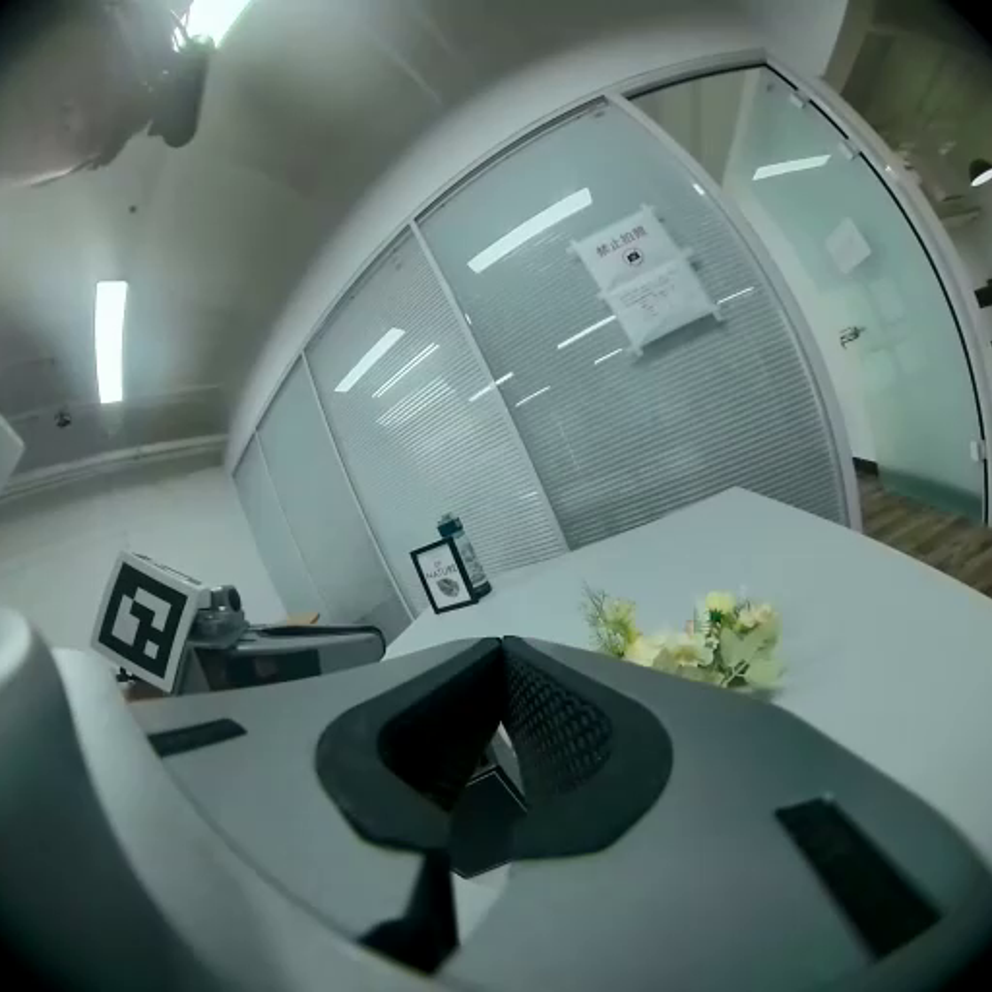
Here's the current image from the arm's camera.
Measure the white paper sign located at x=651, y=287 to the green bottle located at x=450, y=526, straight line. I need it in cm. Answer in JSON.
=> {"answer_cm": 103.4}
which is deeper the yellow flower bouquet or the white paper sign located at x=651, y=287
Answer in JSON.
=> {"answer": "white paper sign"}
